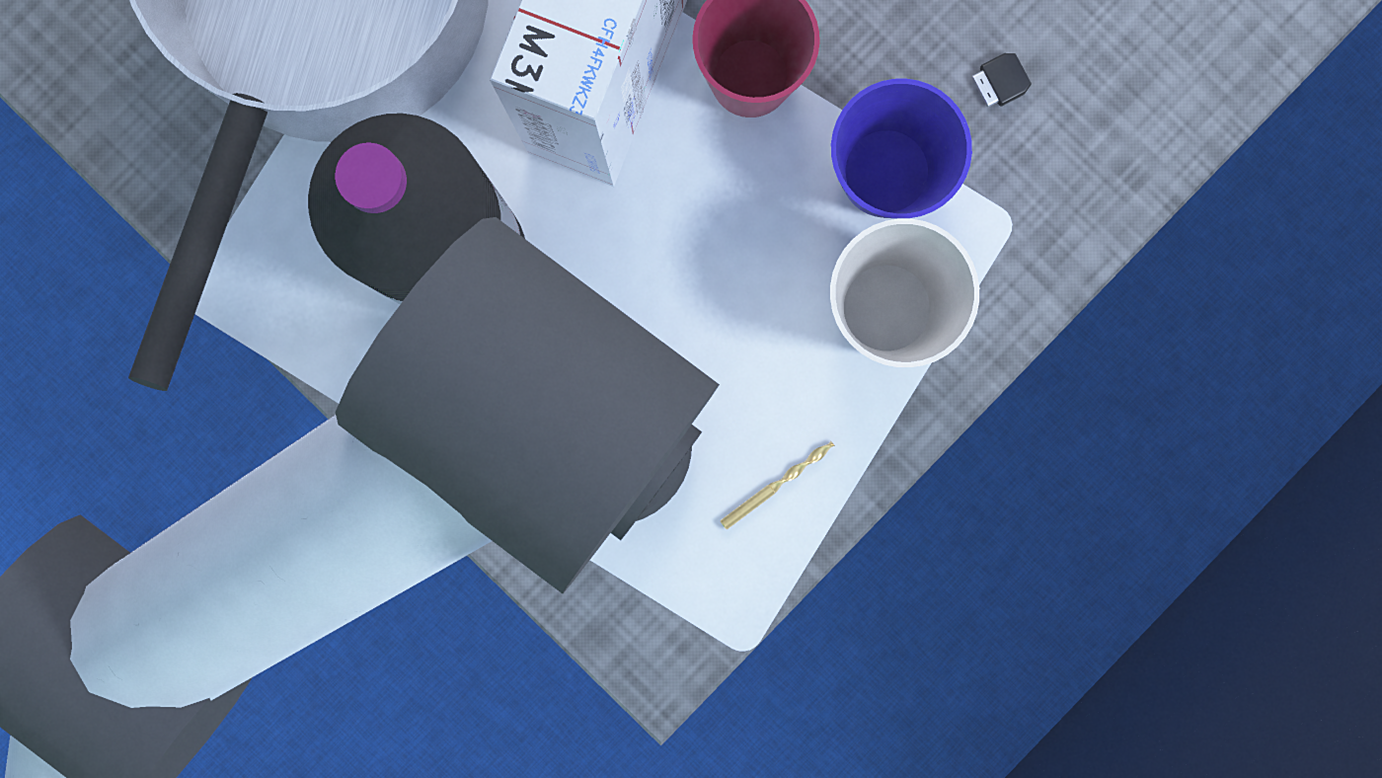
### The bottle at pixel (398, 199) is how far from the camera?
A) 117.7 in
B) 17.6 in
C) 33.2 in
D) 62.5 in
C) 33.2 in

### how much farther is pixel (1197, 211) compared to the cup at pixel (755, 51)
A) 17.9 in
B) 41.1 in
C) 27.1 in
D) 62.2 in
C) 27.1 in

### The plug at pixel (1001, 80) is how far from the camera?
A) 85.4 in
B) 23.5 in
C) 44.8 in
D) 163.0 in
C) 44.8 in

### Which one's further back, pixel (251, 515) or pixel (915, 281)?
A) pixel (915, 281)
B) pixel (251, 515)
A) pixel (915, 281)

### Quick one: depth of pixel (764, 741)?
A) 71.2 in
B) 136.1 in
A) 71.2 in

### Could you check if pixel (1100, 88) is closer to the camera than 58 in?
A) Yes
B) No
A) Yes

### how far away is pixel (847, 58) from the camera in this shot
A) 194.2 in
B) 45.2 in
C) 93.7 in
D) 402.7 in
B) 45.2 in

